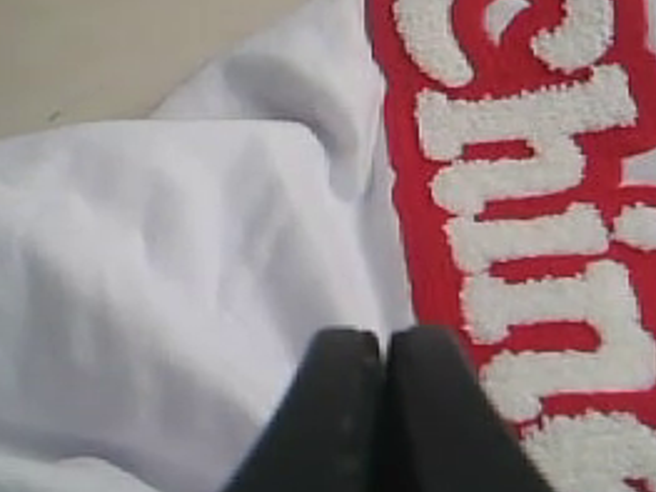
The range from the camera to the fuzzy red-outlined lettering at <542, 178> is 36.4 centimetres.
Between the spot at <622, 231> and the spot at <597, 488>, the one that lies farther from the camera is the spot at <622, 231>.
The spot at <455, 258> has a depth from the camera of 34.6 centimetres.
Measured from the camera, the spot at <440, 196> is 36.3 centimetres away.
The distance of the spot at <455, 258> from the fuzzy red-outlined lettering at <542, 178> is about 4.1 centimetres.
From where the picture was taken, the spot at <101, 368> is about 32.3 centimetres away.
